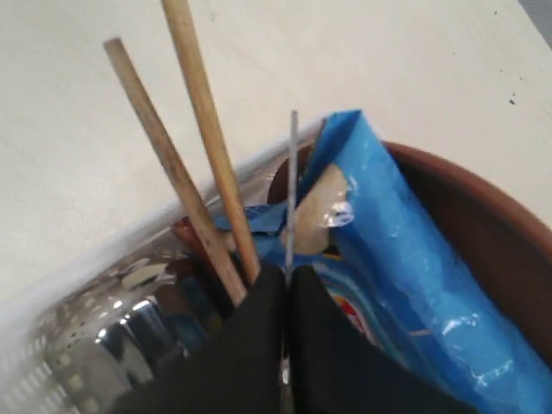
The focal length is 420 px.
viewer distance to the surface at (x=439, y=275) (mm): 112
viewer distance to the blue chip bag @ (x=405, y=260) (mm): 110
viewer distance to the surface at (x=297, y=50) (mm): 244
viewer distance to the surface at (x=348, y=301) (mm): 139
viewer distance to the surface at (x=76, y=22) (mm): 207
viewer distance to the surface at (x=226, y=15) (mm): 232
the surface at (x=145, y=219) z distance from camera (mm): 209
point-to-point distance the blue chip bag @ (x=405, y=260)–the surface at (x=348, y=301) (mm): 35
